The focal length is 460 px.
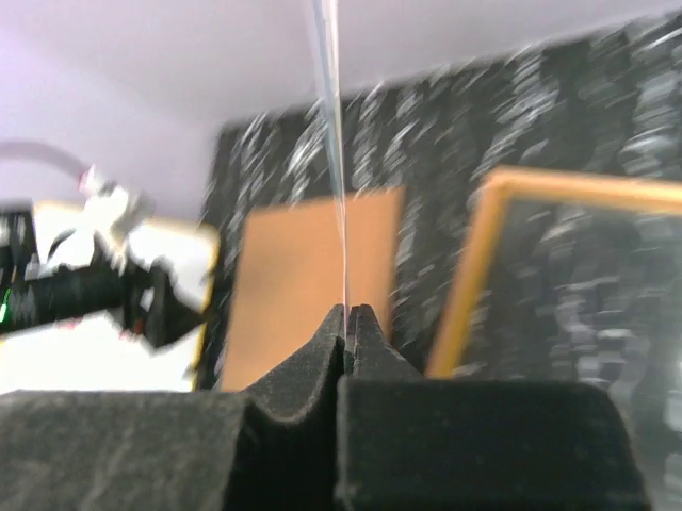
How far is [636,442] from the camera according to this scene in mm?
352

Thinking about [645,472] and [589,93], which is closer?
[645,472]

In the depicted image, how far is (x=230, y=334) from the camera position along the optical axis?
28.75 inches

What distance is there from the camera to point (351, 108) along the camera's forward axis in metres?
0.67

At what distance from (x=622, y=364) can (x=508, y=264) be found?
0.14 m

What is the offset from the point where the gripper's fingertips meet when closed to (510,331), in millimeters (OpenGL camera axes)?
(164, -55, -291)

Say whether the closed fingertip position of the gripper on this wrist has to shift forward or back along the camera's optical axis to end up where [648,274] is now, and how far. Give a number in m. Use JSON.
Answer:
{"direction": "forward", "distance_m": 0.223}

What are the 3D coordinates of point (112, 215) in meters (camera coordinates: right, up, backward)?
(-0.218, 0.038, -0.458)

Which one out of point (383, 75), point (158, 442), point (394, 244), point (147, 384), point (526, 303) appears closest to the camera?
point (158, 442)

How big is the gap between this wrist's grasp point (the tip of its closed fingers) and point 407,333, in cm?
38.4

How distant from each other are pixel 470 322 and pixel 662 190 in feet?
0.69

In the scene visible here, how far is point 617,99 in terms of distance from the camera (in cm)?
42.1

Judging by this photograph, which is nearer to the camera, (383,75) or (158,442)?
(158,442)

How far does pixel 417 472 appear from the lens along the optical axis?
0.03m

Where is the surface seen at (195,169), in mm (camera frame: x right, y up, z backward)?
(-282, 167, -923)

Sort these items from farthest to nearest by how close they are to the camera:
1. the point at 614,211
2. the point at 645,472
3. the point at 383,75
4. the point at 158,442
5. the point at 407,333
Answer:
the point at 383,75
the point at 407,333
the point at 614,211
the point at 645,472
the point at 158,442

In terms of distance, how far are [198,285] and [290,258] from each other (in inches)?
6.91

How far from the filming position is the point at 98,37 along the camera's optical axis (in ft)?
2.20

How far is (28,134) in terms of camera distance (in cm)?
72.5

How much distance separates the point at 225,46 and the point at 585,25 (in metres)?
0.45

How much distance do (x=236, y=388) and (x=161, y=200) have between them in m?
0.39

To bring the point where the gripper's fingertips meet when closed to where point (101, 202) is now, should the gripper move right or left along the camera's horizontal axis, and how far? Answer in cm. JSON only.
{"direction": "left", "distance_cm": 23.4}

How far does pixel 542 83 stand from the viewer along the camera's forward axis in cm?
47.7

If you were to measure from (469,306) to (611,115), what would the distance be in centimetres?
23.0

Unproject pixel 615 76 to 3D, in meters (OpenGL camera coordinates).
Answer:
(0.266, 0.174, -0.427)

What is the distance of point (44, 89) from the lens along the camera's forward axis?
0.74 m

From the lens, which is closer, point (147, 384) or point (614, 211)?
point (614, 211)
